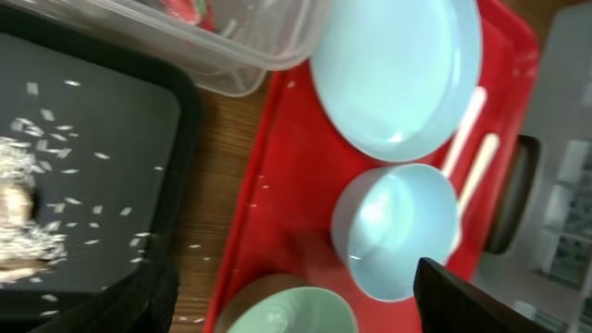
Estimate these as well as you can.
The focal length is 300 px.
Prompt: Up or down, and how much, to bring the fingers in line with the pale blue-white bowl at (x=395, y=61) in the wrist camera picture? Measure in cm.
Response: Up 3.9 centimeters

Prompt: In the direction the gripper is pointing, how far off is the pale blue-white bowl at (x=395, y=61)? Measure in cm.
Response: 21.6 centimeters

Prompt: right of the claw: the pale blue-white bowl at (x=395, y=61)? Return a boolean.
Response: True

